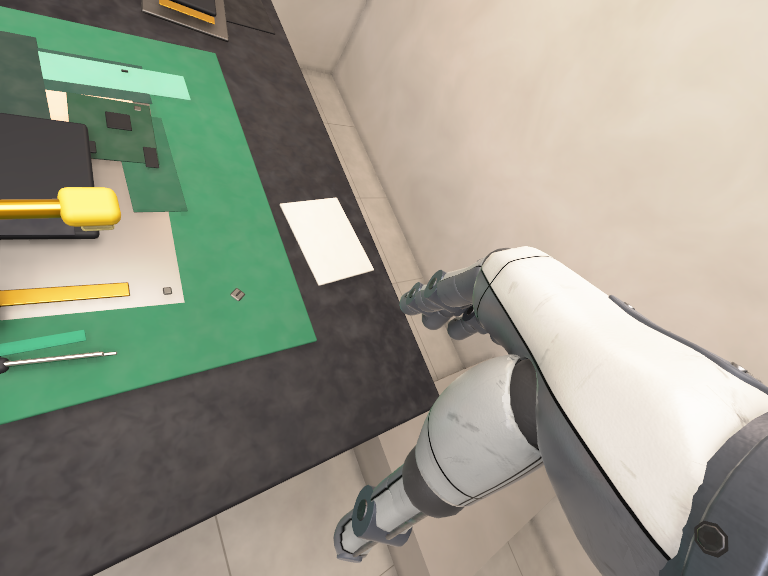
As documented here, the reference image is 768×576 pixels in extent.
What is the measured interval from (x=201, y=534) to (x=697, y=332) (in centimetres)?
169.5

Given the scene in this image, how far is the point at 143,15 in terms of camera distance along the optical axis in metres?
1.015

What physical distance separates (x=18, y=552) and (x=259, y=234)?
0.645 meters

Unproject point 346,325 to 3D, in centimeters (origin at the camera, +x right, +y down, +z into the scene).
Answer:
(-9.0, 9.0, 92.2)

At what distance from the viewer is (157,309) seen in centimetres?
71.4

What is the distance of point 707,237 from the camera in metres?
1.181

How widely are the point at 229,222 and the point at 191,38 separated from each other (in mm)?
612

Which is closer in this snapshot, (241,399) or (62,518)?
(62,518)

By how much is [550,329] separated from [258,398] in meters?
0.741

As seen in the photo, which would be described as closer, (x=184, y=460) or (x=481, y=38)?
(x=184, y=460)

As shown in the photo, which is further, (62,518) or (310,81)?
(310,81)

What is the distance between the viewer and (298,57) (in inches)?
93.26

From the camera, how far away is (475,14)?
1.683 metres

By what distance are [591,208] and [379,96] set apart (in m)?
1.412

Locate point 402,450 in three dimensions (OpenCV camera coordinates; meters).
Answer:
(0.068, 0.599, 1.408)

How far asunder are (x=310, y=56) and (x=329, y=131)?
52.3 centimetres

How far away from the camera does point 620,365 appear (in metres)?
0.074

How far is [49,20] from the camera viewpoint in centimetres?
85.7

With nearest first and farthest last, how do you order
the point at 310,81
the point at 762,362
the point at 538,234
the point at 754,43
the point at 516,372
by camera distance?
1. the point at 516,372
2. the point at 754,43
3. the point at 762,362
4. the point at 538,234
5. the point at 310,81

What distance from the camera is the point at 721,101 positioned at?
111.1 centimetres

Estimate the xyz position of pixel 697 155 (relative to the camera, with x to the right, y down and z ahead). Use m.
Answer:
(0.960, -0.406, 1.171)

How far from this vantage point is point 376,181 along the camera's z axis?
7.686ft

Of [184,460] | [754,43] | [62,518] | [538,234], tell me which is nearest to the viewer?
[62,518]
